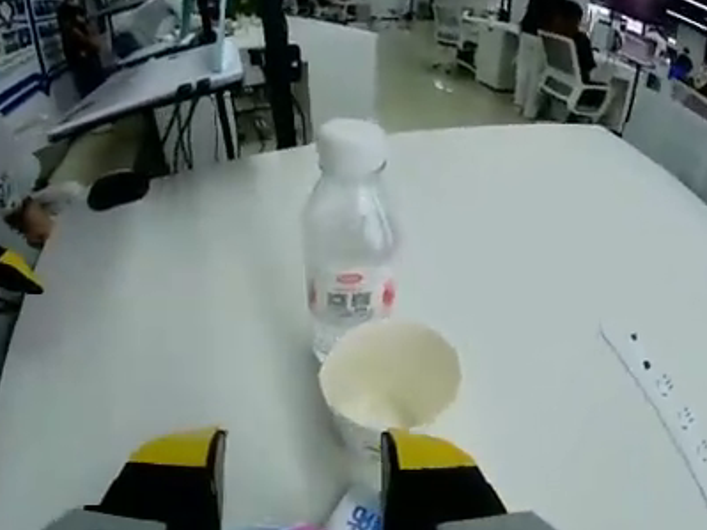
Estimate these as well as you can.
From this vantage point, how far off is the spot at <61, 341>?
Options: 18.0cm | 26.9cm | 40.3cm | 60.2cm
26.9cm
What distance separates the spot at <328, 390> from the camera?
Options: 10.6cm | 17.6cm
17.6cm
Which of the spot at <39, 213> and the spot at <130, 105> is at the greater distance from the camera?
Options: the spot at <130, 105> | the spot at <39, 213>
the spot at <39, 213>
Give me the direct distance from the spot at <328, 390> to the spot at <9, 373>.
Options: 32.2cm | 100.1cm | 56.7cm | 176.5cm
32.2cm
